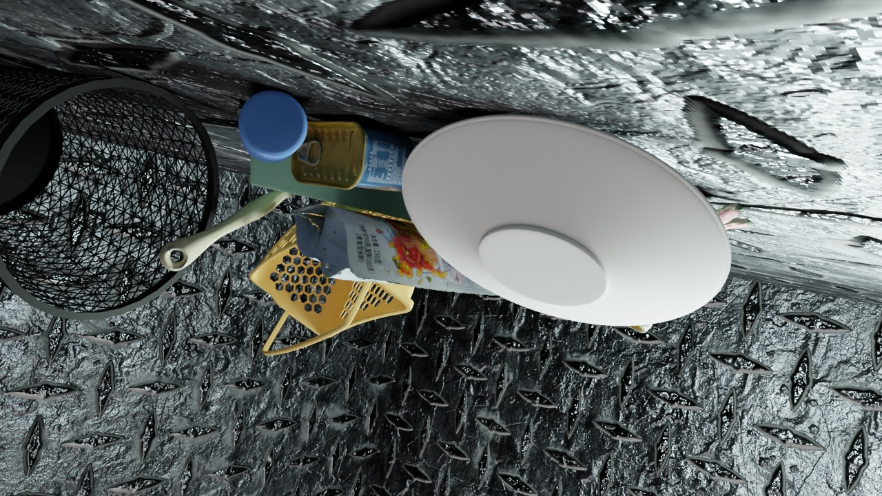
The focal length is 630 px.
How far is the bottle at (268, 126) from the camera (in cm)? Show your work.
Edges: (272, 90), (272, 162)
Real span ~ 5.8 cm
Apparent span = 162 - 90 = 72 px
Depth = focal length * real span / apparent span = 630 * 5.8 / 72 = 50.8 cm
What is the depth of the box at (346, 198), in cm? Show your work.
Edges: (250, 166), (404, 203)
Real span ~ 15.9 cm
Apparent span = sqrt((404 - 250)**2 + (203 - 166)**2) = 158 px
Depth = focal length * real span / apparent span = 630 * 15.9 / 158 = 63.4 cm
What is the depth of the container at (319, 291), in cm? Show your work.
Edges: (265, 342), (413, 290)
Real span ~ 17.2 cm
Apparent span = sqrt((413 - 265)**2 + (342 - 290)**2) = 157 px
Depth = focal length * real span / apparent span = 630 * 17.2 / 157 = 69.0 cm
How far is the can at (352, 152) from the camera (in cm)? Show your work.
Edges: (293, 153), (403, 169)
Real span ~ 9.4 cm
Apparent span = sqrt((403 - 293)**2 + (169 - 153)**2) = 111 px
Depth = focal length * real span / apparent span = 630 * 9.4 / 111 = 53.4 cm
